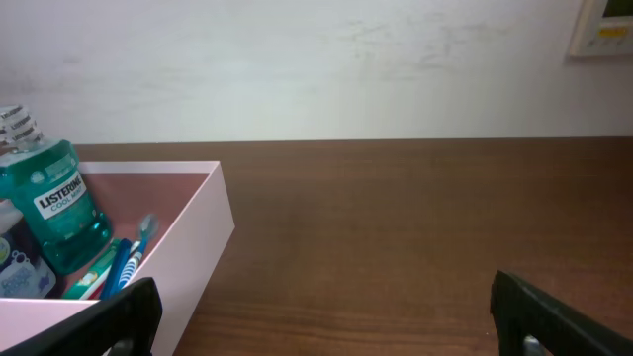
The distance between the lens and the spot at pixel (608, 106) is 53.9 cm.
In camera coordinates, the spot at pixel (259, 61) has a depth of 57.3 cm.
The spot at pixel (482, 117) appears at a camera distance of 57.7 cm.
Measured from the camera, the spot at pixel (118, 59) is 59.8 cm away.
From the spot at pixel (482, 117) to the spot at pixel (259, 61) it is 41.3 cm.
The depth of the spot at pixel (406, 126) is 60.2 cm.
